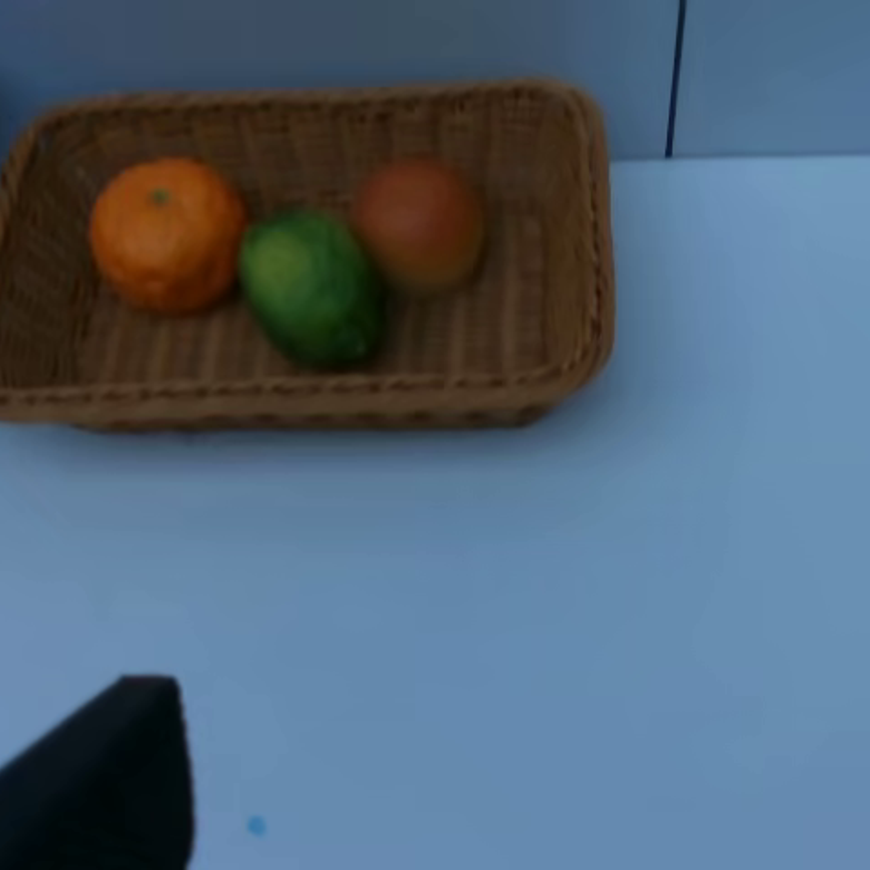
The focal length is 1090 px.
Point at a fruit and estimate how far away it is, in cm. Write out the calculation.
Location: (165, 225)
Opposite edges: (150, 309), (179, 158)
Span in pixels = √((179 − 150)² + (309 − 158)²) = 154 px
True span ≈ 7.6 cm
Distance from the camera = focal length × true span / span in pixels = 1090 × 7.6 / 154 = 53.8 cm
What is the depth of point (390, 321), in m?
0.560
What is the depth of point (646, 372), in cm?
54.8
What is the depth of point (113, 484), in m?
0.522
